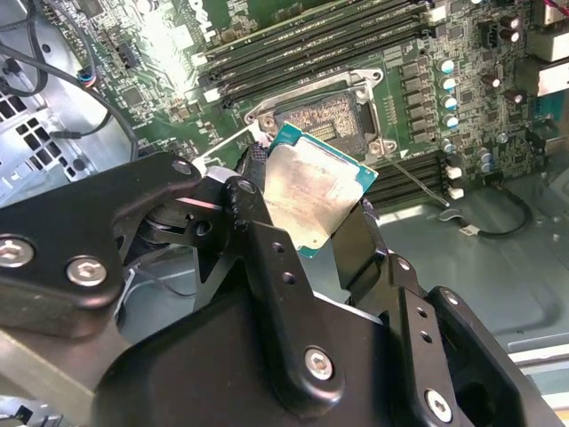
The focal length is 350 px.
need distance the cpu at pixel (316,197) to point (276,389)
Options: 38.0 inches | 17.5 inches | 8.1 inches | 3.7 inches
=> 3.7 inches
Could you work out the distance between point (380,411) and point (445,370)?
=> 0.8 inches
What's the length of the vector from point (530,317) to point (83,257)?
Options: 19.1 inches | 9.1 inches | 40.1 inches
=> 9.1 inches
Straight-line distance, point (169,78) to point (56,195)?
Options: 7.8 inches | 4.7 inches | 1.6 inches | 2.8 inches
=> 7.8 inches
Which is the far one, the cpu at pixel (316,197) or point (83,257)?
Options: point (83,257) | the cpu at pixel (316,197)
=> the cpu at pixel (316,197)
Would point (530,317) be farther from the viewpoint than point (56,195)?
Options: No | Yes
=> Yes
